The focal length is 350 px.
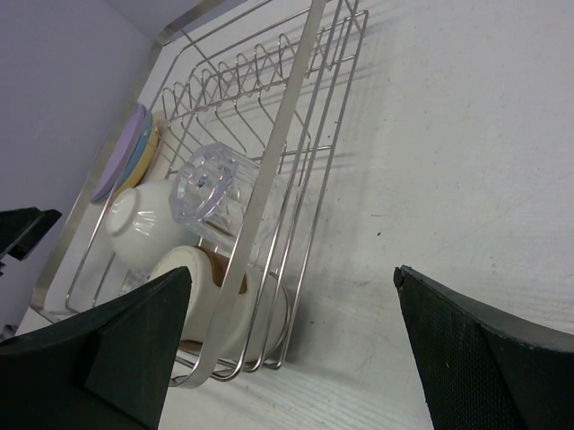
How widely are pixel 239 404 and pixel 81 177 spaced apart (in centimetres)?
71.1

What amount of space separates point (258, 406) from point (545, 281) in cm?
22.6

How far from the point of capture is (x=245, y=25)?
0.604 metres

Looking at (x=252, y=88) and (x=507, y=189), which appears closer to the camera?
(x=507, y=189)

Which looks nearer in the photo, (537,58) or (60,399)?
(60,399)

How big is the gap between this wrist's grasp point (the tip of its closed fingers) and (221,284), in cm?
9.0

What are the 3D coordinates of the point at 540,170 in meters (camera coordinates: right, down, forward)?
(0.163, -0.033, 0.231)

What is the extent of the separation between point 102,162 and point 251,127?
19.1cm

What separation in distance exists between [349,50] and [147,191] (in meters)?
0.276

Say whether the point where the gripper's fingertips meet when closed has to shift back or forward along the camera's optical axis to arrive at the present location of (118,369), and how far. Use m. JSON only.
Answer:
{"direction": "back", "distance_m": 0.061}

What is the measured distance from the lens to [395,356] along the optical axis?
238mm

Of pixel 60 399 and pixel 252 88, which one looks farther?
pixel 252 88

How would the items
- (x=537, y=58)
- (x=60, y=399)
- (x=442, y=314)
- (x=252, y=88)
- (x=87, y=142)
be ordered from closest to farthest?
(x=60, y=399)
(x=442, y=314)
(x=537, y=58)
(x=252, y=88)
(x=87, y=142)

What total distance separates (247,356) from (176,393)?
16.2 centimetres

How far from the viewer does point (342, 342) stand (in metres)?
0.265

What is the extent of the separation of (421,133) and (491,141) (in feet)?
0.188

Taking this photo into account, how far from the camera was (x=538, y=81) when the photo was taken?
25.6 cm

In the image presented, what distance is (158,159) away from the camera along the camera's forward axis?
0.592m

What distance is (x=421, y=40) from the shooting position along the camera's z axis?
34.3cm

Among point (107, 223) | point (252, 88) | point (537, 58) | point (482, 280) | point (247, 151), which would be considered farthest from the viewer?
point (252, 88)

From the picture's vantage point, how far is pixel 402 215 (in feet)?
0.914

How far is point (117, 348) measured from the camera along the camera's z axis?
0.088 meters

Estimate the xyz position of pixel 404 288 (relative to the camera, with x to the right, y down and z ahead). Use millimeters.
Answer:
(43, 26, 136)

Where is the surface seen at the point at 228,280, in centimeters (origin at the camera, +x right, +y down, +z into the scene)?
(-3.8, 3.5, 20.5)

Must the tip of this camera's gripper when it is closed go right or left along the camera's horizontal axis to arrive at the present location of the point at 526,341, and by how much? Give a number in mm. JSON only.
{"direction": "right", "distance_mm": 45}

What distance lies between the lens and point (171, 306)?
125 mm

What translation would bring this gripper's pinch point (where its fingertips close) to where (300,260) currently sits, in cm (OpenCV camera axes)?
(0.7, 1.8, 17.1)
